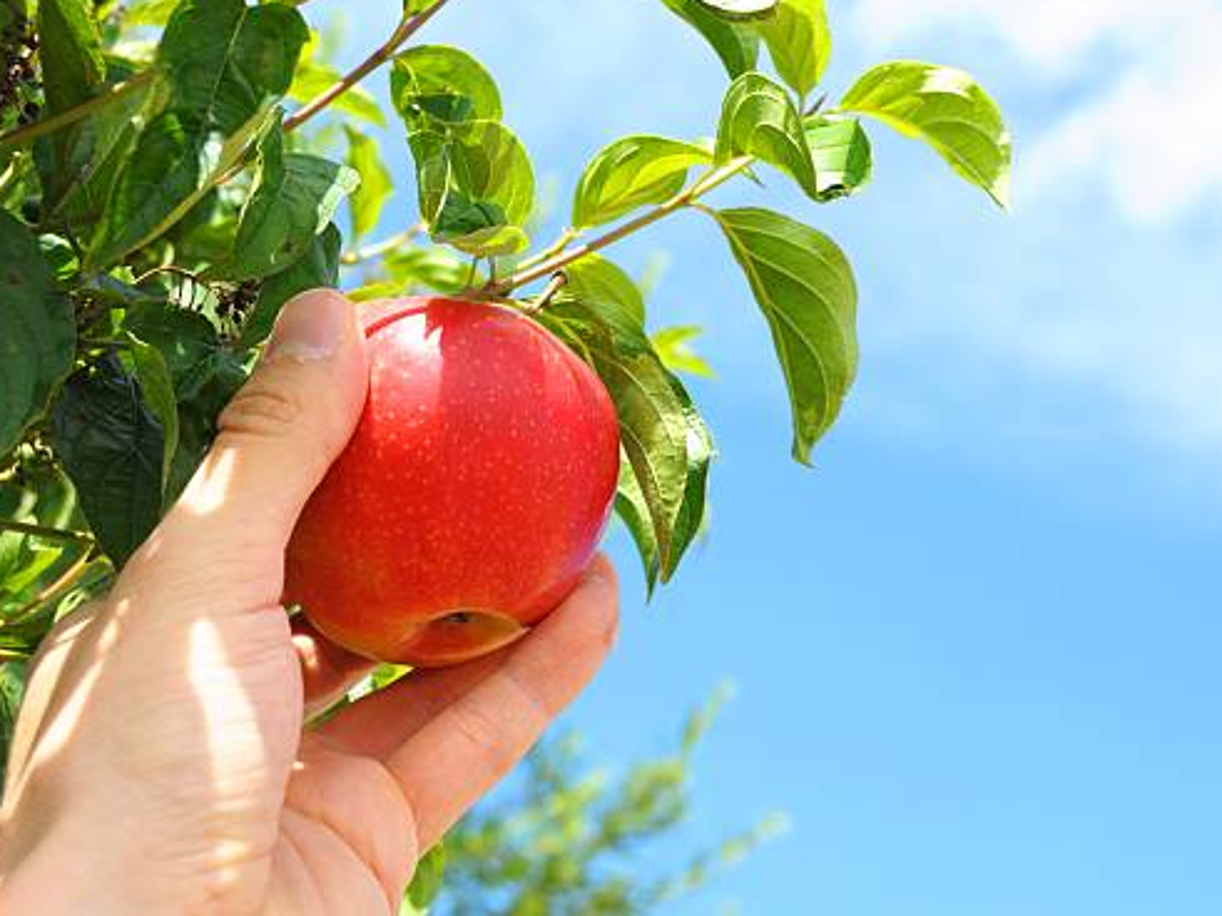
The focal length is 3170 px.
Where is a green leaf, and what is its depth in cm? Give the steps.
Pixel: (643, 431)
Endpoints: (598, 302), (683, 556)
Span in the image = √((683 - 598)² + (556 - 302)²) = 268 px
True span ≈ 5.7 cm
Depth = focal length × true span / span in the image = 3170 × 5.7 / 268 = 67.4 cm
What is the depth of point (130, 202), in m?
0.602
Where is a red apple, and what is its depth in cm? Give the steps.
Pixel: (456, 486)
Endpoints: (377, 658), (531, 319)
Span in the image = √((531 - 377)² + (658 - 319)²) = 372 px
True span ≈ 7.7 cm
Depth = focal length × true span / span in the image = 3170 × 7.7 / 372 = 65.6 cm
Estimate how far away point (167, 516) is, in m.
0.635
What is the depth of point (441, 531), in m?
0.651
